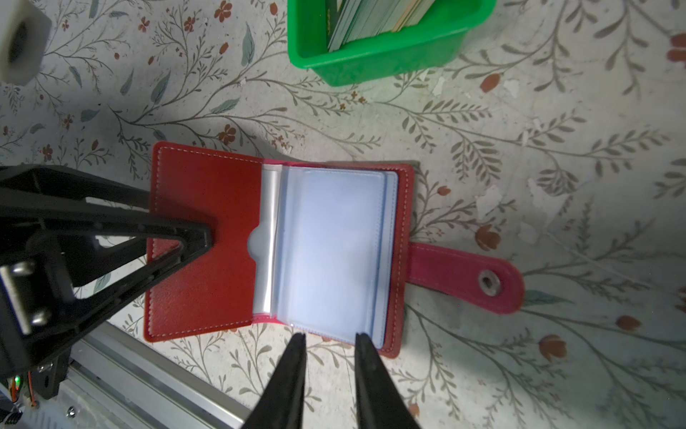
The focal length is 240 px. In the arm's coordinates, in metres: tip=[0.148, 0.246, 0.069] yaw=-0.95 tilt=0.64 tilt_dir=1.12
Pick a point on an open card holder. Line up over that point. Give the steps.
Open card holder: at (207, 290)
Where the gripper would land: (358, 307)
Gap right in the image ≈ -0.088 m
Gap up in the image ≈ 0.010 m
Image right, in the arm's axes = (cos(yaw), sin(yaw)) = (cos(-0.95), sin(-0.95)) = (0.582, -0.813)
Image up, in the arm's axes = (-sin(yaw), cos(yaw)) = (0.813, 0.582)
Move = gap right * image right + gap up * image up = -0.088 * (0.582, -0.813) + 0.010 * (0.813, 0.582) = (-0.043, 0.077) m
New position = tip + move = (0.148, 0.246) + (-0.043, 0.077) = (0.105, 0.323) m
Length of the move = sqrt((-0.043)^2 + 0.077^2) = 0.088 m
Lined up already (within 0.02 m)? 0.088 >= 0.02, so no
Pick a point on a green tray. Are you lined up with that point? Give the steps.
Green tray: at (371, 59)
Where the gripper would land: (358, 307)
Gap right in the image ≈ 0.015 m
Gap up in the image ≈ 0.126 m
Image right, in the arm's axes = (cos(yaw), sin(yaw)) = (cos(-0.95), sin(-0.95)) = (0.582, -0.813)
Image up, in the arm's axes = (-sin(yaw), cos(yaw)) = (0.813, 0.582)
Move = gap right * image right + gap up * image up = 0.015 * (0.582, -0.813) + 0.126 * (0.813, 0.582) = (0.111, 0.061) m
New position = tip + move = (0.148, 0.246) + (0.111, 0.061) = (0.259, 0.307) m
Length of the move = sqrt(0.111^2 + 0.061^2) = 0.127 m
Lined up (within 0.02 m)? 0.127 >= 0.02, so no
